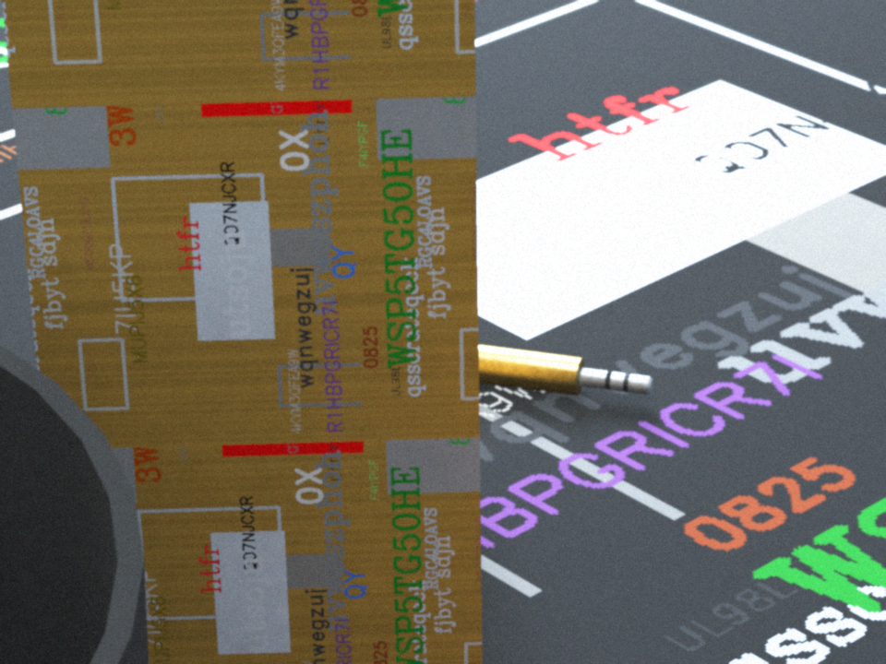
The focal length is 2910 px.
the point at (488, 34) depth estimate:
71.0 cm.
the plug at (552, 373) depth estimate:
55.2 cm.
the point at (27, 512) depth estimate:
38.2 cm.
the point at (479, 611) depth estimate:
44.2 cm.
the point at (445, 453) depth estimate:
42.8 cm.
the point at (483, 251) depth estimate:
60.9 cm.
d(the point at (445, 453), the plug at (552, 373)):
12.7 cm.
